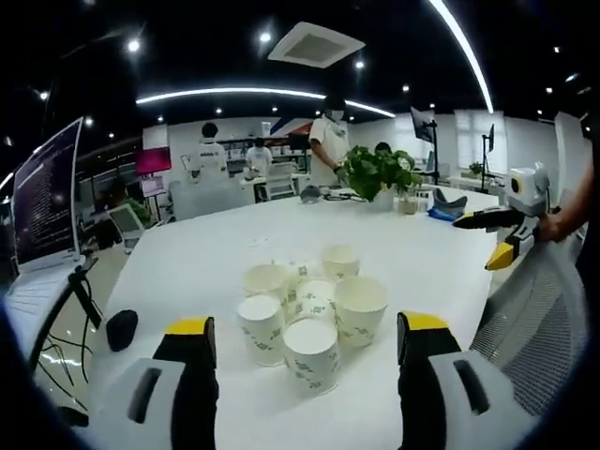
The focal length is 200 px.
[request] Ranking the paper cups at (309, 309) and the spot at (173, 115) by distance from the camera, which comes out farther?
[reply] The spot at (173, 115) is more distant.
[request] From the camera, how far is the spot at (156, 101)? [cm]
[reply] Estimated at 262.1 centimeters.
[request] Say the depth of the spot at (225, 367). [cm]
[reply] The camera is 20.0 centimeters from the spot at (225, 367).
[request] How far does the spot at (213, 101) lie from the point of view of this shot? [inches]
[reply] That's 143.6 inches.
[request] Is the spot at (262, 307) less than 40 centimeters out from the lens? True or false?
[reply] true
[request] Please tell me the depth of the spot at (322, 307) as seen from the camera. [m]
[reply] Depth: 0.241 meters.
